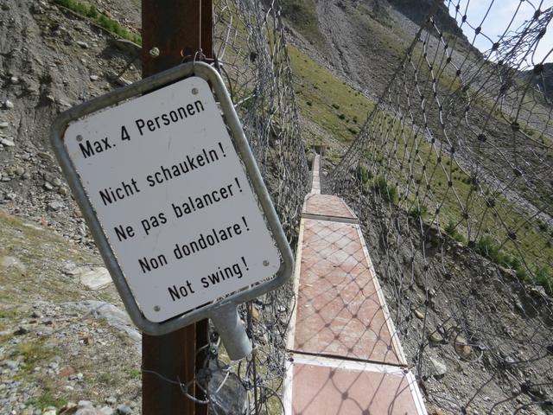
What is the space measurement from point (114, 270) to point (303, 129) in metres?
13.7

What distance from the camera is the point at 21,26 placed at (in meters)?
6.51

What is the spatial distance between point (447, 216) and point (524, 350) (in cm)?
610

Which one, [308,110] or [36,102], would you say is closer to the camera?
[36,102]

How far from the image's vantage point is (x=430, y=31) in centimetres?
195

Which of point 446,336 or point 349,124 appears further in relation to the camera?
point 349,124

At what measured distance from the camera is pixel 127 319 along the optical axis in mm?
2342

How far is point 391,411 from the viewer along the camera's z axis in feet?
4.29

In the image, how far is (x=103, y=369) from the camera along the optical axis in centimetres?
182

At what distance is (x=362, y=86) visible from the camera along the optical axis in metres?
42.5

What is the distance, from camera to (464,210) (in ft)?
4.96

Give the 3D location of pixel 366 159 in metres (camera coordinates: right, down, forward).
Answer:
(1.23, -0.65, 5.01)

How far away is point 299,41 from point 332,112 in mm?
26646

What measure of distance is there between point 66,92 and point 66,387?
18.5 feet

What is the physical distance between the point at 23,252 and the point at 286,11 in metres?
54.2

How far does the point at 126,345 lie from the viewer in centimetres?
204

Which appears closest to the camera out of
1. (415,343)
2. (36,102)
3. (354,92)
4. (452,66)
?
(452,66)

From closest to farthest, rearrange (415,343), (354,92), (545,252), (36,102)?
(415,343), (36,102), (545,252), (354,92)

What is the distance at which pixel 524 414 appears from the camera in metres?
4.74

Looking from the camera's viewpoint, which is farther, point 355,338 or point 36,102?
point 36,102

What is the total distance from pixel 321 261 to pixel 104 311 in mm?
1391

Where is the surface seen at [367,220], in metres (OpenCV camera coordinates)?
(1.60, 0.23, 6.45)

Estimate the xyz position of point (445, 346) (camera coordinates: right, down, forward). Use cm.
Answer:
(235, 193, 512)
